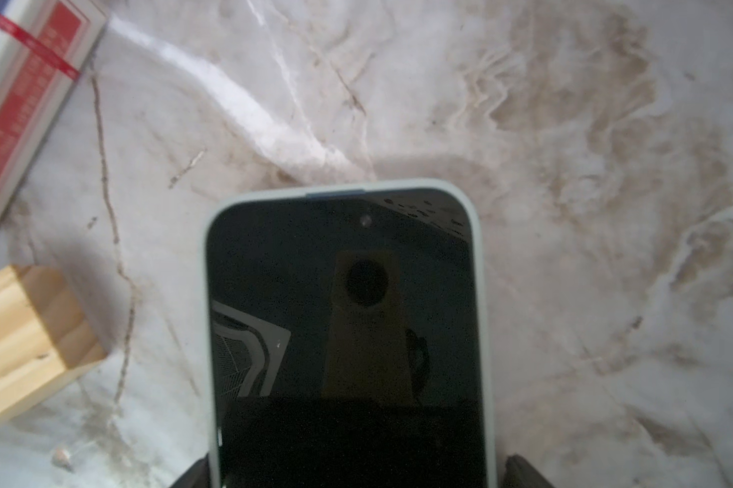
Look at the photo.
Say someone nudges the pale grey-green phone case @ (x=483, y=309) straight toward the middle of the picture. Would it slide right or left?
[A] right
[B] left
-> [B]
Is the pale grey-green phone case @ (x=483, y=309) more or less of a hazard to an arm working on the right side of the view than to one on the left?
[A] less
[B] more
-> [B]
